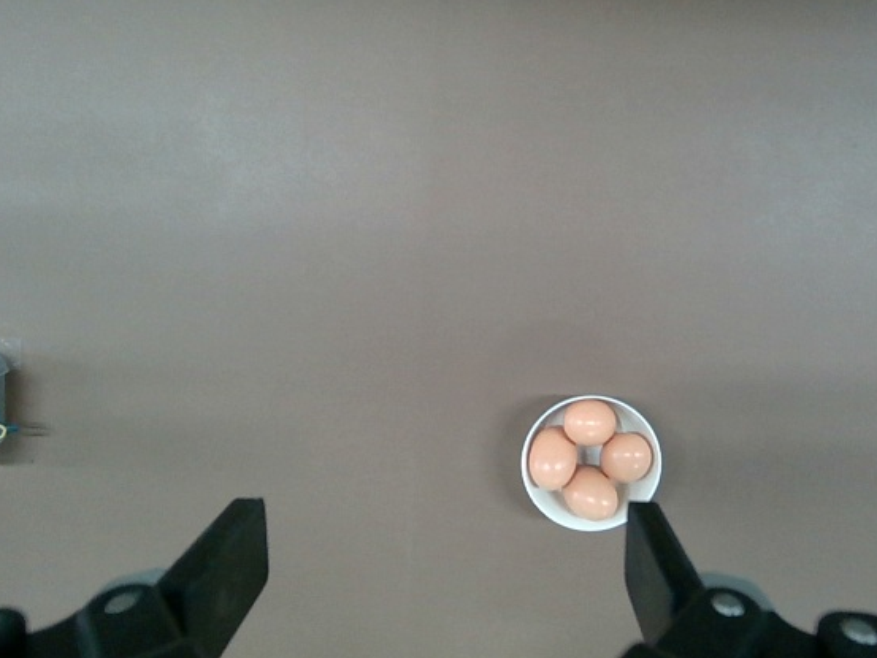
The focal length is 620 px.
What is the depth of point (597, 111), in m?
0.54
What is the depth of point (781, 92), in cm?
53.8
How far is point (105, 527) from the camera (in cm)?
58.4
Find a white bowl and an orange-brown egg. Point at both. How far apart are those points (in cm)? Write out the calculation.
White bowl: pixel (549, 501), depth: about 52.8 cm
Orange-brown egg: pixel (554, 454), depth: about 51.9 cm
Difference in the image plane: about 4.4 cm
Depth difference = 52.8 - 51.9 = 0.9 cm
Straight-line distance = sqrt(difference in the image plane^2 + depth difference^2) = sqrt(4.4^2 + 0.9^2) = 4.5 cm
